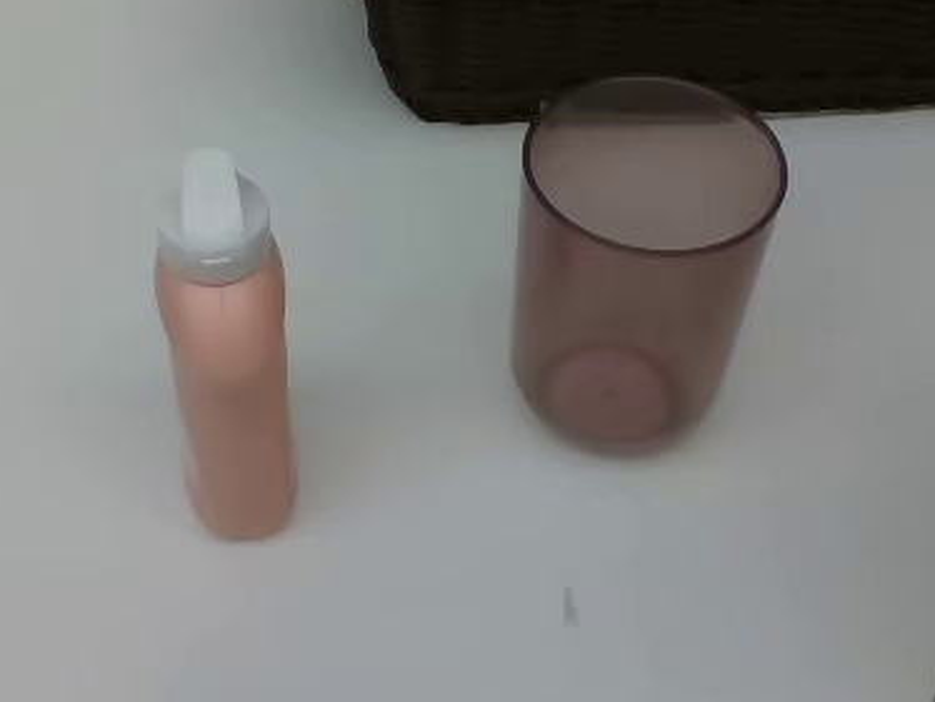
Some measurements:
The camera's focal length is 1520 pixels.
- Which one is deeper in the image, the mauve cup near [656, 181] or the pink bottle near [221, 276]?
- the mauve cup
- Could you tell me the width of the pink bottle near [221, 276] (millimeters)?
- 29 millimeters
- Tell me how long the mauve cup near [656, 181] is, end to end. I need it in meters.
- 0.107 meters
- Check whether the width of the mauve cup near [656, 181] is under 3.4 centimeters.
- no
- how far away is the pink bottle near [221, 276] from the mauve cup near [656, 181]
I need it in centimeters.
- 13.9 centimeters
